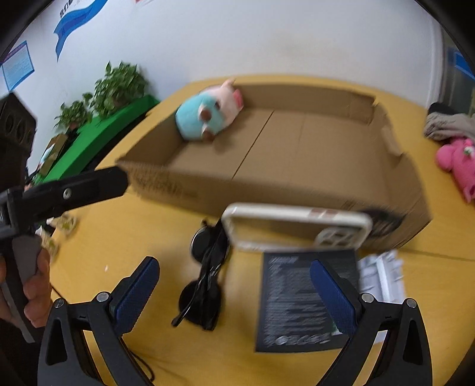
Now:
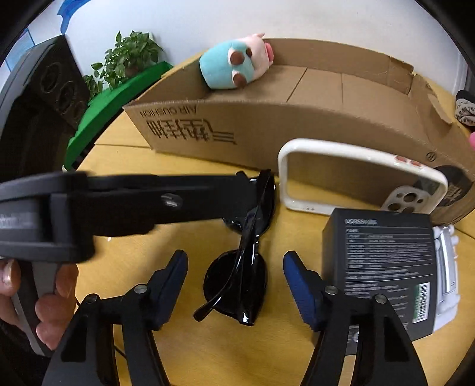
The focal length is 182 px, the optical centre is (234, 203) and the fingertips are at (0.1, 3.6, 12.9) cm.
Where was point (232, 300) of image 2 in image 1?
[197, 313]
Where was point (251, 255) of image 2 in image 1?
[207, 280]
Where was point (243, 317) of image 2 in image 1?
[205, 326]
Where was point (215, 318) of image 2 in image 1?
[187, 326]
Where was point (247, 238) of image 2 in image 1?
[206, 271]
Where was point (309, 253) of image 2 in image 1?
[255, 280]
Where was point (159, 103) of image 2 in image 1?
[142, 165]
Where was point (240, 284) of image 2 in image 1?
[202, 301]
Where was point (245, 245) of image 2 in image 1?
[204, 273]
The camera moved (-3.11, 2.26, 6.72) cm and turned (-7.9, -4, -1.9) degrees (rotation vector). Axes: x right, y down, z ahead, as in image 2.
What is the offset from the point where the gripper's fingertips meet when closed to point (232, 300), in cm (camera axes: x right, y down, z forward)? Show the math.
Match in image 1: (197, 313)
Lens distortion: too large to triangulate
Depth ≈ 13.0 cm
Right of the camera ≈ -0.1 cm
Down from the camera ≈ 7.6 cm
From the fingertips = (right, down, depth) - fingertips = (-0.1, 7.6, 13.0) - (0.1, 3.6, 12.9) = (-0.2, 4.0, 0.1) cm
If I closed now, would that point be between the fingertips? no
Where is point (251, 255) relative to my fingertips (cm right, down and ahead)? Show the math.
Match in image 1: (207, 280)
Lens distortion: too large to triangulate
Depth ≈ 14.0 cm
Right of the camera = (x - centre x) · depth / focal length = (251 - 234) · 14.0 / 182 = 1.3 cm
Down from the camera = (y - centre y) · depth / focal length = (255 - 203) · 14.0 / 182 = 4.0 cm
From the fingertips = (right, down, depth) - fingertips = (1.3, 4.0, 14.0) - (0.1, 3.6, 12.9) = (1.2, 0.4, 1.1) cm
If I closed now, would that point be between the fingertips? maybe
